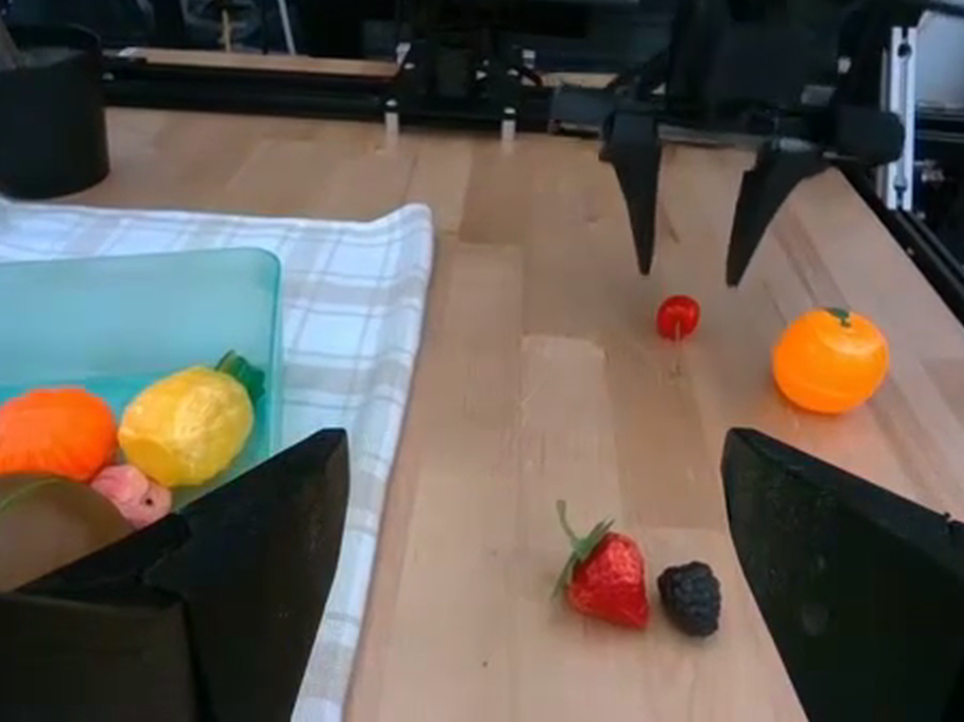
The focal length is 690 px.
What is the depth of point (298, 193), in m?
0.535
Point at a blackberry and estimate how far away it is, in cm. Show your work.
Position in the image: (687, 584)
Edges: (688, 564), (688, 633)
Size in pixels = 633 - 564 = 69 px
Actual size: about 2.5 cm
Distance from the camera = focal length * actual size / size in pixels = 690 * 2.5 / 69 = 25.0 cm
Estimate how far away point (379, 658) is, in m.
0.253
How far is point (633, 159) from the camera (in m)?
0.384
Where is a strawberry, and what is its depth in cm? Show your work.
Position in the image: (601, 582)
Edges: (601, 619), (605, 523)
Size in pixels = sqrt((605 - 601)^2 + (619 - 523)^2) = 96 px
Actual size: about 3.6 cm
Distance from the camera = focal length * actual size / size in pixels = 690 * 3.6 / 96 = 25.9 cm
